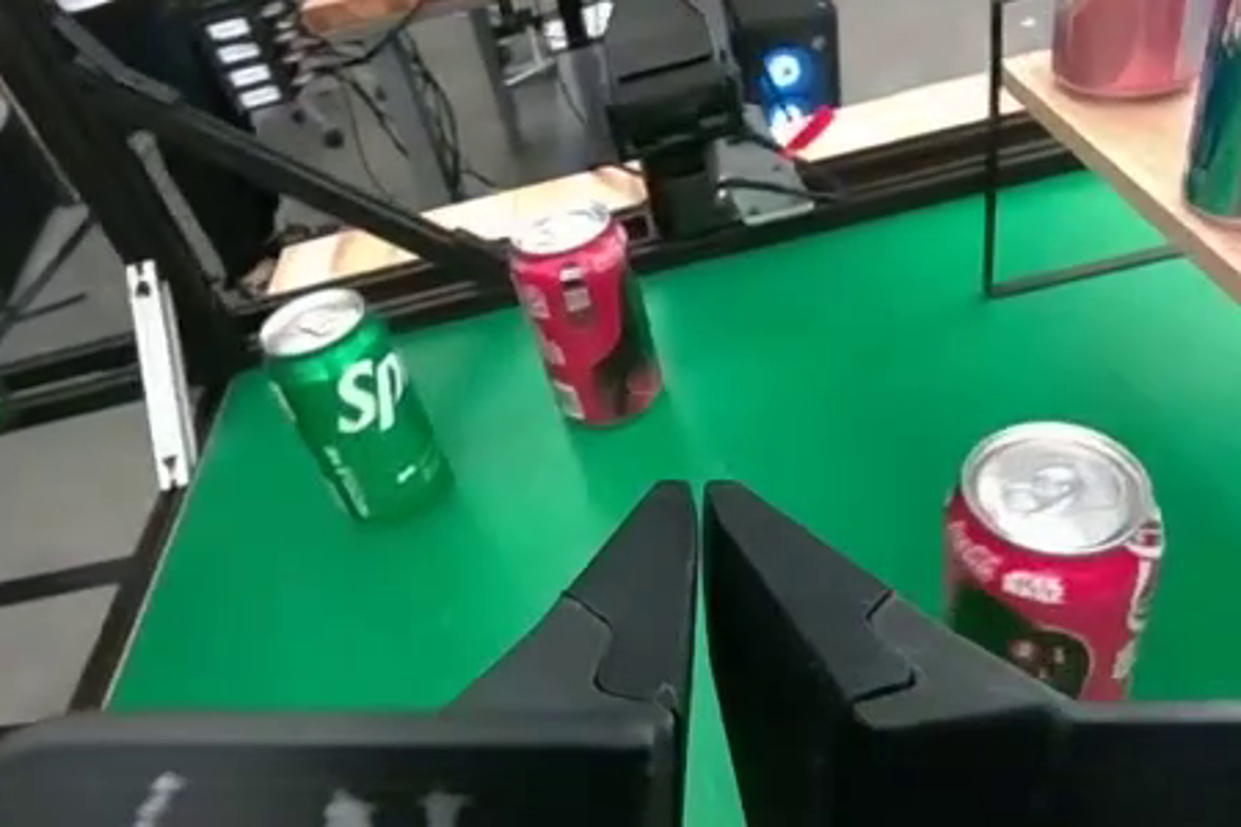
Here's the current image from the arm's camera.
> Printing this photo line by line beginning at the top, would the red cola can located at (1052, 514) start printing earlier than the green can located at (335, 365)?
no
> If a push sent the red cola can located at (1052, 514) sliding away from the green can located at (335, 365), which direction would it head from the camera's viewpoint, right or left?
right
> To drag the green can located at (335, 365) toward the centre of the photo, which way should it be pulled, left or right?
right
